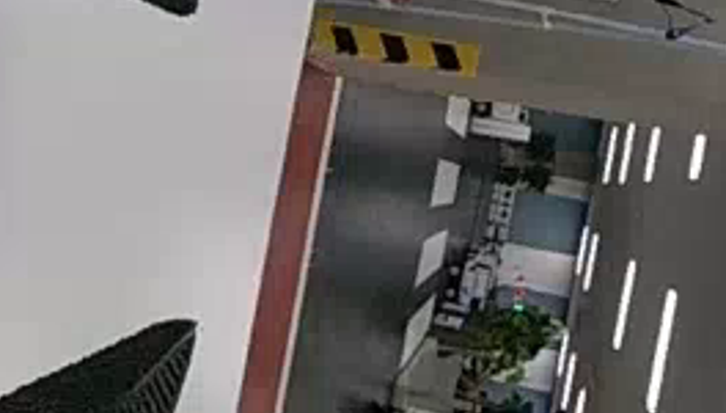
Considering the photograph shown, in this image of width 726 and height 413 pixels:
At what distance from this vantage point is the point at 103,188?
15.10 inches

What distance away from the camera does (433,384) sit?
7.779 meters

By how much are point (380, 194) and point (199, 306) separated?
4090mm

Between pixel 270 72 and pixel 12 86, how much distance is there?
0.845 ft

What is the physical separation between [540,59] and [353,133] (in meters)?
1.894

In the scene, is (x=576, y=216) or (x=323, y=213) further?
(x=576, y=216)

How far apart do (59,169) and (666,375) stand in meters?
6.340

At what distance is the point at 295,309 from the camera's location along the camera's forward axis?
3351 mm

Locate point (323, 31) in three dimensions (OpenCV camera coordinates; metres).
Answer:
(-0.141, -0.635, 2.155)

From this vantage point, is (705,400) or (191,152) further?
(705,400)

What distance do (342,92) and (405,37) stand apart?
1.354 m

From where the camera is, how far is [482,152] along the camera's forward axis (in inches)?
415.53

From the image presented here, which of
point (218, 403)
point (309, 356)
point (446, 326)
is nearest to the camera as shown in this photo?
point (218, 403)

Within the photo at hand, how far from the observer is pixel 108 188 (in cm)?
38.8

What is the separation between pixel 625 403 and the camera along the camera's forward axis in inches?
278.12

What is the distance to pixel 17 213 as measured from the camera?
1.088 ft

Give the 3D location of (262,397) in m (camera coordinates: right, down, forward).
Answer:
(-0.496, 0.965, 3.174)

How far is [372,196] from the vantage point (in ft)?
14.394

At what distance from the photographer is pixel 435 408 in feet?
19.923

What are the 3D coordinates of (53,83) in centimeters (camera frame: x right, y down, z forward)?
(-16.3, -6.6, 33.2)

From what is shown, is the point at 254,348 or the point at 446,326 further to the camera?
the point at 446,326

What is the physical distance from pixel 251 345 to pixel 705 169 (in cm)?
471.9

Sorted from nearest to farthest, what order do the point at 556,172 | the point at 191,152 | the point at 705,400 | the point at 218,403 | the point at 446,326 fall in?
the point at 191,152, the point at 218,403, the point at 705,400, the point at 446,326, the point at 556,172
